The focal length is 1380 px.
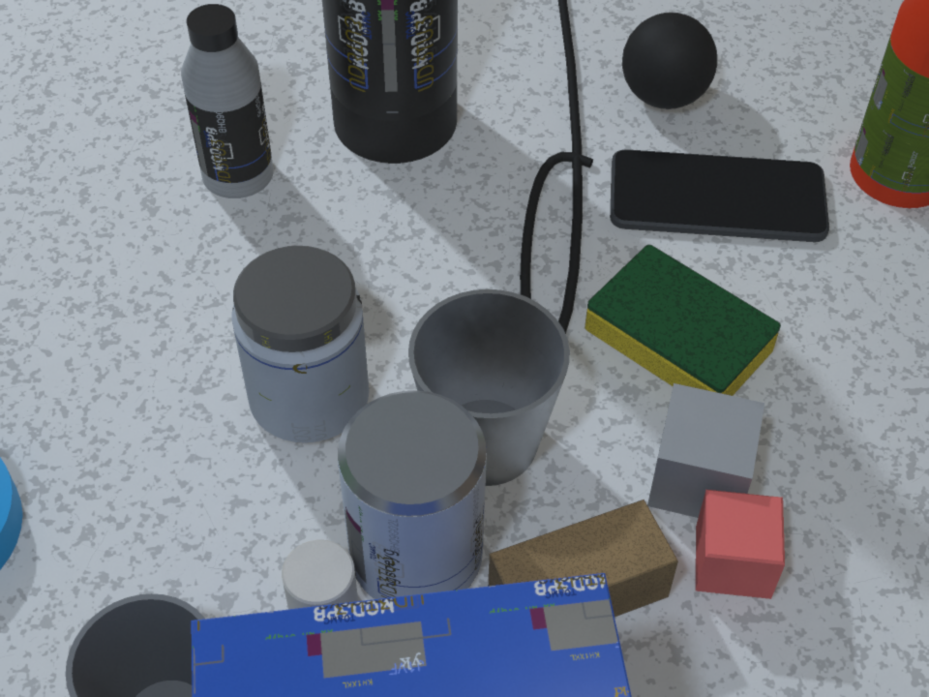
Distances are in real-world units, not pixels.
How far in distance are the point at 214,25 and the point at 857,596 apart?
50.3 cm

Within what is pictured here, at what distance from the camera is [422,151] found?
37.42 inches

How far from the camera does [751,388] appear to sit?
0.839m

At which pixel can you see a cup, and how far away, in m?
(494,370), 0.810 m

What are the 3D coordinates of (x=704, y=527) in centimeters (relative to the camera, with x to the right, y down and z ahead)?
(12.9, 9.6, 74.2)

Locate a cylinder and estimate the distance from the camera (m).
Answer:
(318, 575), 0.717 m

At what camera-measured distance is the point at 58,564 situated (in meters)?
0.763

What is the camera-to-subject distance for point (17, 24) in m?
1.038

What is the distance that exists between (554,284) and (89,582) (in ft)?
1.117

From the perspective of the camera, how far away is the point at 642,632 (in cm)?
74.1

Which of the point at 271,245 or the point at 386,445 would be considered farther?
the point at 271,245

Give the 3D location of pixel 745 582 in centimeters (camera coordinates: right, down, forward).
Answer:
(15.1, 12.6, 74.1)

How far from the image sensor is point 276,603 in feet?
2.460

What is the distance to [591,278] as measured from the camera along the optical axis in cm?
89.2

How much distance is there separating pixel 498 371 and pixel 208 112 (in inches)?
9.89

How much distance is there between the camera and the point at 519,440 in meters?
0.751

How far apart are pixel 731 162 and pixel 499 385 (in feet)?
0.835

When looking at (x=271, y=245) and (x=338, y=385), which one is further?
(x=271, y=245)

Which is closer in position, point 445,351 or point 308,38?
point 445,351
